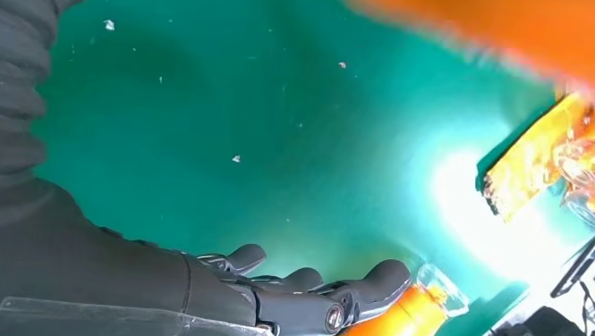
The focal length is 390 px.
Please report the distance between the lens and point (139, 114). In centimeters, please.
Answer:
It's about 20.0 centimeters away.
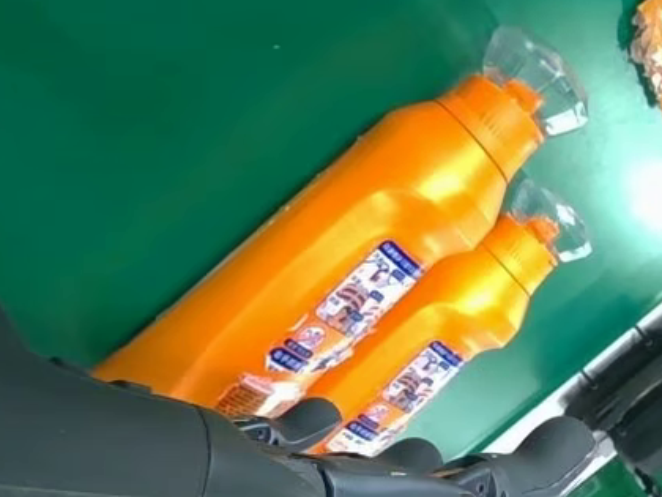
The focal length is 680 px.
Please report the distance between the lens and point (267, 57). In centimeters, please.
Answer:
It's about 29.9 centimeters away.
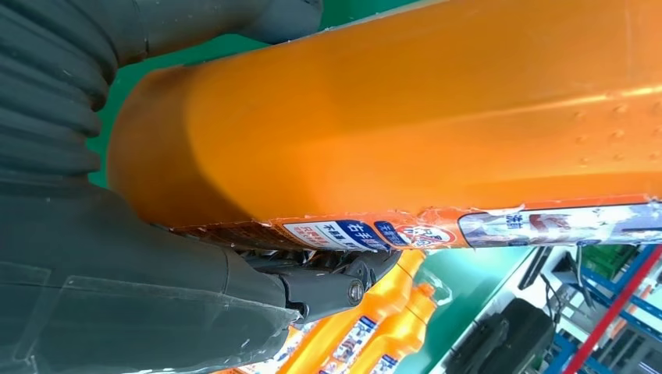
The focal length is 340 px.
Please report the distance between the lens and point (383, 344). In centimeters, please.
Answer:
It's about 41.1 centimeters away.
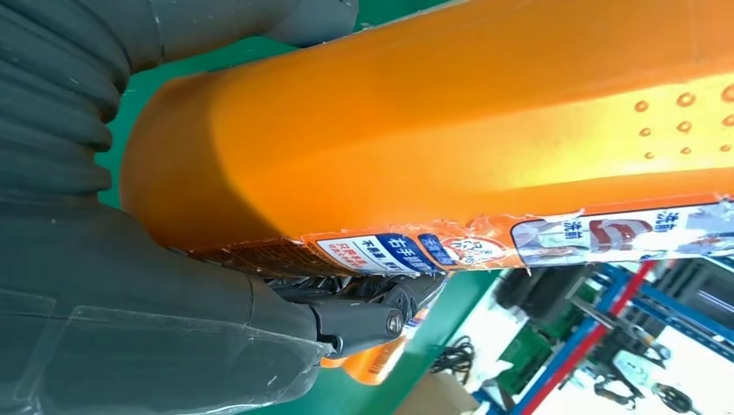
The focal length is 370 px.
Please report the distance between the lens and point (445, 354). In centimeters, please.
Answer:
It's about 85.1 centimeters away.
